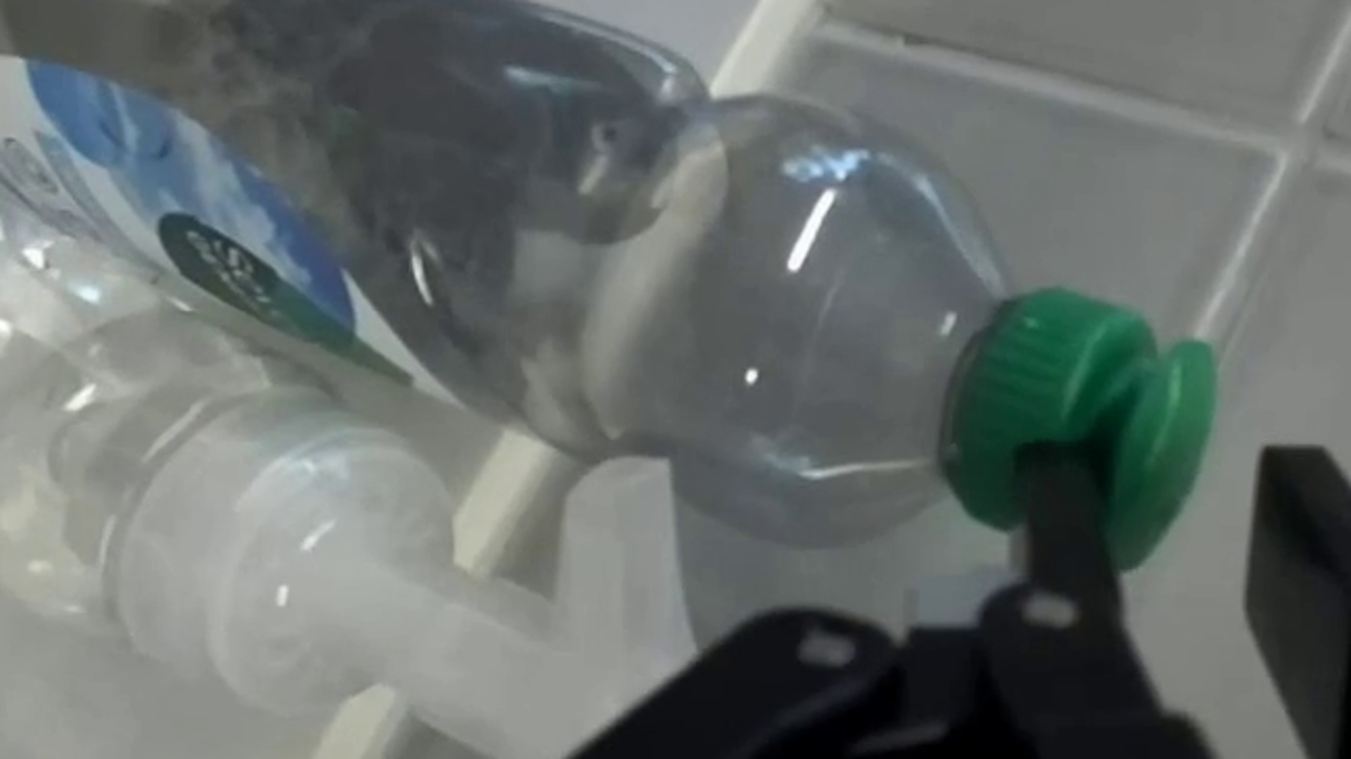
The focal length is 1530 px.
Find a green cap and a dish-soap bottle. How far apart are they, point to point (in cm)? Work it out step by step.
Green cap: pixel (1035, 380), depth ≈ 16.3 cm
Dish-soap bottle: pixel (449, 174), depth ≈ 17.9 cm
Offset in the image plane ≈ 7.1 cm
Depth offset = 17.9 - 16.3 = 1.6 cm
Distance = sqrt(offset in the image plane^2 + depth offset^2) = sqrt(7.1^2 + 1.6^2) = 7.3 cm
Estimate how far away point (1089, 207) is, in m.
0.261
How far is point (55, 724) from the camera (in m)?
0.274
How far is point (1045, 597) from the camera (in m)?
0.129
